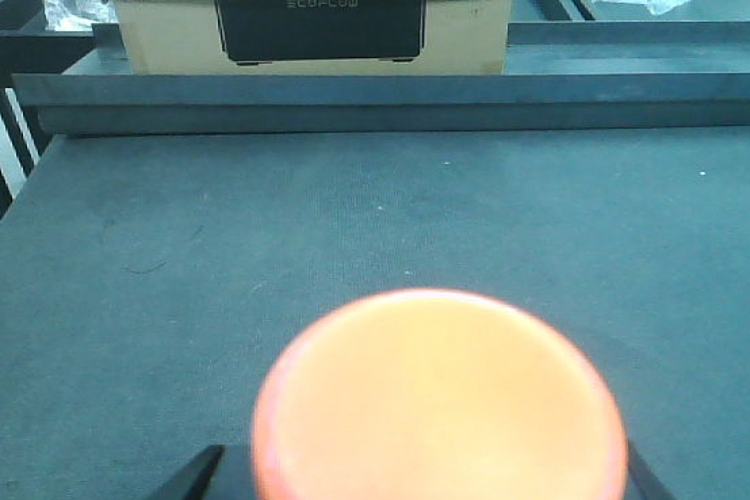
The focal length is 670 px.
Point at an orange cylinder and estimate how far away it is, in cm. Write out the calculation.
Position in the image: (440, 441)
Endpoints: (255, 469), (624, 469)
Size in the image = 624 − 255 = 369 px
Actual size ≈ 4.5 cm
Distance from the camera = focal length × actual size ÷ size in the image = 670 × 4.5 ÷ 369 = 8.2 cm
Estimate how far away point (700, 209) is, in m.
0.767
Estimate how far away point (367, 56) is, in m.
0.806
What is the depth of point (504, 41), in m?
0.821
